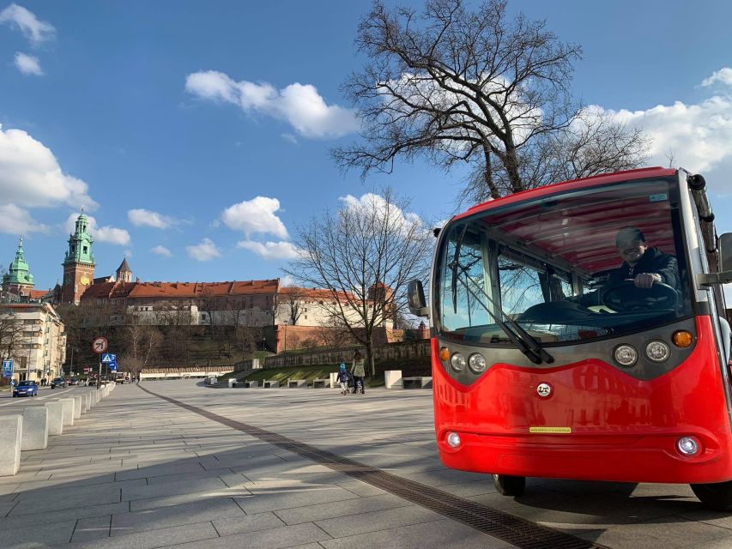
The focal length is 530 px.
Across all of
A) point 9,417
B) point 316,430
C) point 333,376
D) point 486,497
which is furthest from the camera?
point 333,376

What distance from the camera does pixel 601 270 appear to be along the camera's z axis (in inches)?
171

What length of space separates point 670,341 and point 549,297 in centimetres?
107

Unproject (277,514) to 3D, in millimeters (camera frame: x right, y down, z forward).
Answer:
(-778, 2111, 4699)

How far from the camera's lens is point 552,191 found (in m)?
4.64

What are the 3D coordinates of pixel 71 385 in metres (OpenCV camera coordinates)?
(-42.17, 15.92, 76.50)

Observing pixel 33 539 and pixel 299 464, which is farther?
pixel 299 464

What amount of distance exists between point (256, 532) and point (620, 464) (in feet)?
9.01

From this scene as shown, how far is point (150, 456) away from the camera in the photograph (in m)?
8.31

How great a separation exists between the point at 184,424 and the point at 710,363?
40.6 ft

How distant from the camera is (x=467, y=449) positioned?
168 inches

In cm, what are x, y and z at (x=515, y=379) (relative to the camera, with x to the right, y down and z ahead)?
(113, 80, 404)

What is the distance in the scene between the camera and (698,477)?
11.3 feet

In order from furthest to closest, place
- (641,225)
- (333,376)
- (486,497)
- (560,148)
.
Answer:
(333,376) > (560,148) > (486,497) > (641,225)

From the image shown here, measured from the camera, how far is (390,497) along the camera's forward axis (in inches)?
205

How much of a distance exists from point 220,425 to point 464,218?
9764 mm

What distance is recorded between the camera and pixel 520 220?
4.81 m

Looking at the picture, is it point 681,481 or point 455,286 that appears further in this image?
point 455,286

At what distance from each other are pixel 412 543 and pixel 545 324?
1898 millimetres

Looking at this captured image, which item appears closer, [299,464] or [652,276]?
[652,276]

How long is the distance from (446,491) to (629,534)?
1.89 metres

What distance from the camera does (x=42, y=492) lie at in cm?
601

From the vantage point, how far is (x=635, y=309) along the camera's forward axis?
383 cm
